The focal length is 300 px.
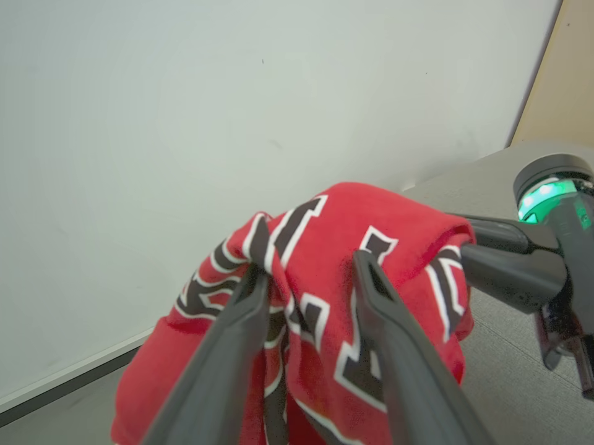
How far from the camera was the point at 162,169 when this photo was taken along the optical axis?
0.561 meters

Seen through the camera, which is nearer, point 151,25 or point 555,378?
point 555,378

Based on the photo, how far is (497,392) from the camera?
383mm

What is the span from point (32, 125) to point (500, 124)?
1.479 metres

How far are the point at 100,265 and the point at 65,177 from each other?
17.7cm

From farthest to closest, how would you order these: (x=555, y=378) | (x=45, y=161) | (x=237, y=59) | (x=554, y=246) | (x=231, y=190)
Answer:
(x=231, y=190) > (x=237, y=59) > (x=45, y=161) > (x=555, y=378) > (x=554, y=246)

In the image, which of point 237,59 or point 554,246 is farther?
point 237,59

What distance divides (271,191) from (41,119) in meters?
0.429

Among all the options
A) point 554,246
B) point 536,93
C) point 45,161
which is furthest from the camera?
point 536,93

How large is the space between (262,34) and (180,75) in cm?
16.8

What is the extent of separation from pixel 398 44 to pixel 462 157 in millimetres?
613

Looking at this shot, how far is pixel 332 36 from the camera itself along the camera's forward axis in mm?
635

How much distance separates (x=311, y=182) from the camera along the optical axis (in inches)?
30.74

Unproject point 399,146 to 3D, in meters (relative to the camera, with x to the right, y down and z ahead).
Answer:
(0.311, -0.229, 0.917)

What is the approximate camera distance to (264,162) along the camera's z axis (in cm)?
67.7

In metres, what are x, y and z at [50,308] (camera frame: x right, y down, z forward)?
(-0.454, 0.159, 0.546)

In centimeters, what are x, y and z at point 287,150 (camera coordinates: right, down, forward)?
(-2.1, -16.3, 69.7)

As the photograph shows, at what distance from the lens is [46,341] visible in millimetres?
566

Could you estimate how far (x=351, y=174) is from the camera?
85.2cm

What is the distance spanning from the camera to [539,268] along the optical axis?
0.133 m

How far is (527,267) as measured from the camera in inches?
5.25

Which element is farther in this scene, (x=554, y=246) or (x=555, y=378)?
(x=555, y=378)

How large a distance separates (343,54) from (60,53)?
51.2 centimetres
